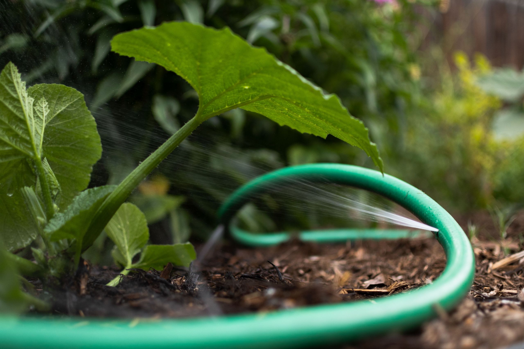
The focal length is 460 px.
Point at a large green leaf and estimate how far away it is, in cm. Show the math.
Location: (243, 80)
Edges: (117, 34), (381, 160)
Size in pixels = sqrt((381 - 117)**2 + (160 - 34)**2) = 293 px
True size ~ 17.1 cm
Depth = focal length * true size / size in pixels = 460 * 17.1 / 293 = 26.8 cm
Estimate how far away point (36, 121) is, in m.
0.288
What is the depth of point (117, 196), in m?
0.275
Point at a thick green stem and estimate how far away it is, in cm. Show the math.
Location: (135, 182)
Edges: (81, 249), (199, 109)
Size in pixels = sqrt((199 - 81)**2 + (249 - 109)**2) = 183 px
True size ~ 11.0 cm
Depth = focal length * true size / size in pixels = 460 * 11.0 / 183 = 27.7 cm
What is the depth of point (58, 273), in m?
0.263
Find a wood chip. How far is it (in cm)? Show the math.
Location: (368, 291)
Edges: (342, 289), (389, 292)
Size in pixels = sqrt((389 - 342)**2 + (292 - 289)**2) = 47 px
True size ~ 3.3 cm
Depth = focal length * true size / size in pixels = 460 * 3.3 / 47 = 32.3 cm
